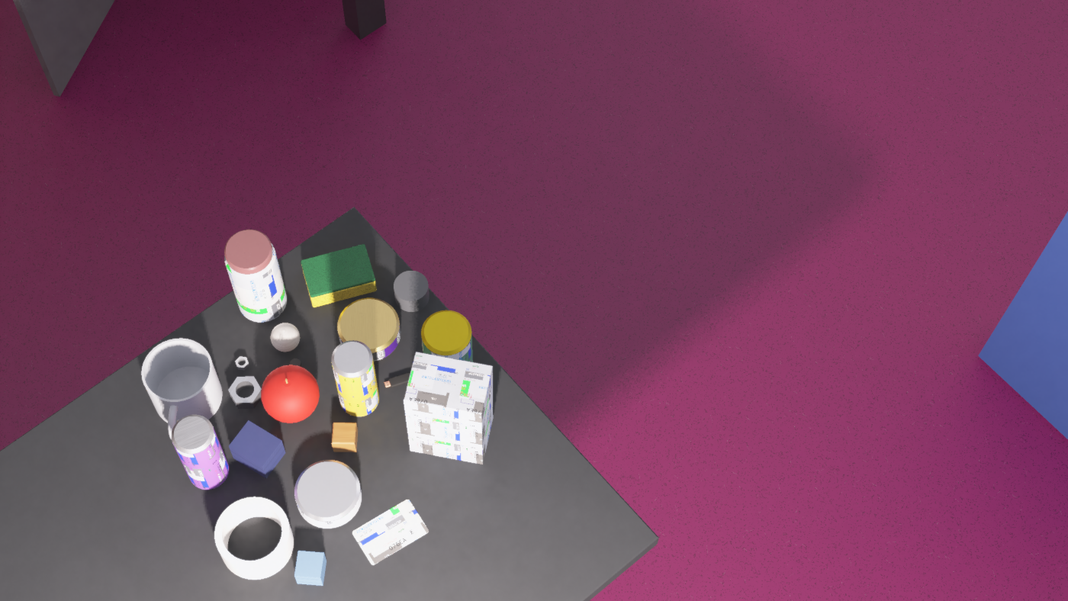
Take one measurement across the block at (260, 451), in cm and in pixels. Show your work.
Actual span ≈ 6.4 cm
Edges: (236, 436), (278, 462)
Span in the image = √((278 − 236)² + (462 − 436)²) = 49 px
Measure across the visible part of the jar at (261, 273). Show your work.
Actual span ≈ 6.5 cm
Edges: (231, 283), (278, 268)
Span in the image = √((278 − 231)² + (283 − 268)²) = 49 px
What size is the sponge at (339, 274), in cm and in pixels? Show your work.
Actual span ≈ 9.1 cm
Edges: (307, 283), (371, 267)
Span in the image = √((371 − 307)² + (283 − 267)²) = 66 px
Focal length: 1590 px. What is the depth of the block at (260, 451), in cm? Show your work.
Distance = focal length × actual span / span in the image = 1590 × 6.4 / 49 = 207.7 cm
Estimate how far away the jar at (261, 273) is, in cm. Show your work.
Distance = focal length × actual span / span in the image = 1590 × 6.5 / 49 = 210.9 cm
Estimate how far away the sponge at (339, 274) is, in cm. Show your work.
Distance = focal length × actual span / span in the image = 1590 × 9.1 / 66 = 219.2 cm
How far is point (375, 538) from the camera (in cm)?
206.1
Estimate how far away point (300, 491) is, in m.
2.05
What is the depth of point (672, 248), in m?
3.29
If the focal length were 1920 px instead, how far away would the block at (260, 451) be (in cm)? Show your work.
Distance = focal length × actual span / span in the image = 1920 × 6.4 / 49 = 250.8 cm
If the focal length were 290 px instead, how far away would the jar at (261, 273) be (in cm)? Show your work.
Distance = focal length × actual span / span in the image = 290 × 6.5 / 49 = 38.5 cm
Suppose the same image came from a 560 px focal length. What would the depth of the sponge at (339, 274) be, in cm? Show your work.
Distance = focal length × actual span / span in the image = 560 × 9.1 / 66 = 77.2 cm
